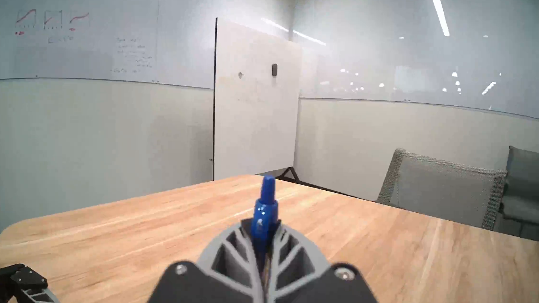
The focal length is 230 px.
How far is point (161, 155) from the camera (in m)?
1.99
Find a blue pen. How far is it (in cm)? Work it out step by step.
Location: (261, 243)
Edge pixels: (252, 219), (276, 224)
Span in the image = sqrt((276 - 252)^2 + (224 - 219)^2) = 25 px
True span ≈ 1.2 cm
Distance from the camera = focal length * true span / span in the image = 230 * 1.2 / 25 = 11.0 cm
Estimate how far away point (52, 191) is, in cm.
142.8
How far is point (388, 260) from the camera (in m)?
0.46
